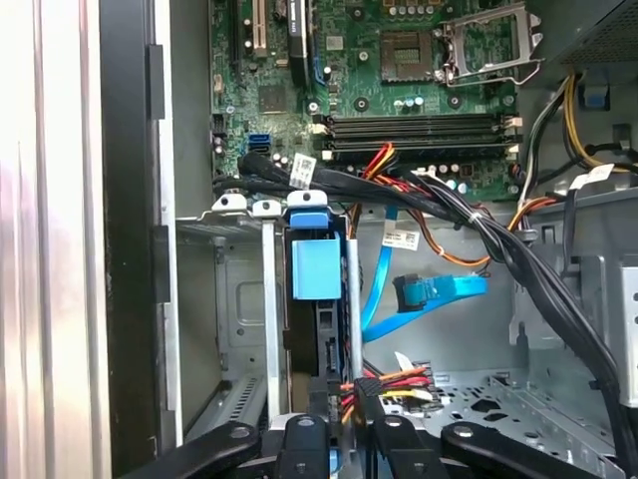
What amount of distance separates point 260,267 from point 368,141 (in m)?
0.133

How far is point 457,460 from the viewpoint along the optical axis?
0.100m

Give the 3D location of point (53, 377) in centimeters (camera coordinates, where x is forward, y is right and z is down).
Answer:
(33.2, -22.4, 11.4)

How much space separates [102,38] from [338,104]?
19.1 cm

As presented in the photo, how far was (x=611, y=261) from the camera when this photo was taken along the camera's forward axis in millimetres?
219

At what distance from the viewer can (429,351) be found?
32.8 centimetres

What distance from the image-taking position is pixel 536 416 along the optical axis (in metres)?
0.249

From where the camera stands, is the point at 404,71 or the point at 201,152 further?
the point at 404,71

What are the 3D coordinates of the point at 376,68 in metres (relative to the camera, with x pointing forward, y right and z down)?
(0.316, 0.048, -0.141)

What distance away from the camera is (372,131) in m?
0.307

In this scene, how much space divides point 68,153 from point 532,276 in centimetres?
36.6

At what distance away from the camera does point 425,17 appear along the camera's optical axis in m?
0.316

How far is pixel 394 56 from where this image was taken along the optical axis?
1.036 ft

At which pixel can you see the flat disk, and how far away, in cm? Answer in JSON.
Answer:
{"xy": [316, 267], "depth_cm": 17.3}

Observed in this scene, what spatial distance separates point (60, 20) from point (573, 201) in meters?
0.425

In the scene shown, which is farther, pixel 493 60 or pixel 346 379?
pixel 493 60

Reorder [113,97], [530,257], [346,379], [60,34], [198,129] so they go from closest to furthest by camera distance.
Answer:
1. [113,97]
2. [346,379]
3. [530,257]
4. [198,129]
5. [60,34]

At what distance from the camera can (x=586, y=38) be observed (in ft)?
0.822
